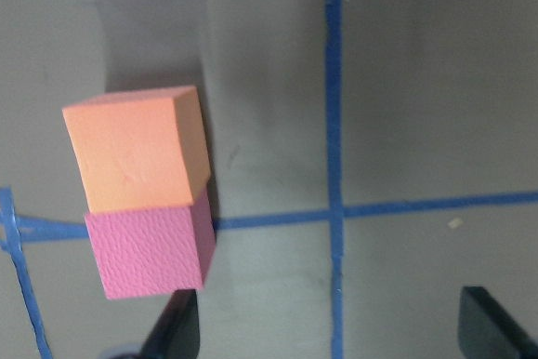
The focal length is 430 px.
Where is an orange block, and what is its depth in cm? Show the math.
Location: (137, 140)
Opposite edges: (76, 156), (205, 144)
Size in the image = √((205 − 76)² + (156 − 144)²) = 130 px
Actual size ≈ 6.8 cm
Distance = focal length × actual size / size in the image = 430 × 6.8 / 130 = 22.5 cm
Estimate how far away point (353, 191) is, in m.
0.274
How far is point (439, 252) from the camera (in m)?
0.291
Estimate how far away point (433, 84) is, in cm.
25.2
